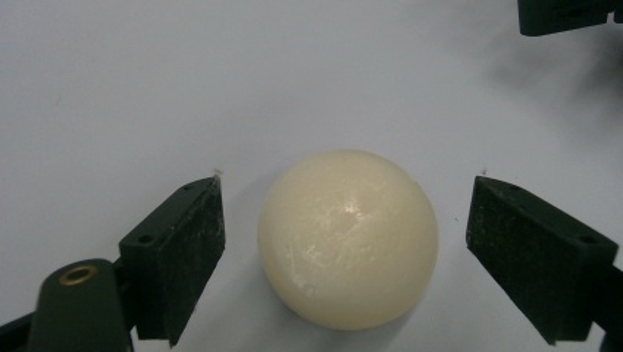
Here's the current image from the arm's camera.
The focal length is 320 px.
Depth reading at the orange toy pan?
Orange toy pan not found.

Point to the cream round soap ball.
[348, 238]

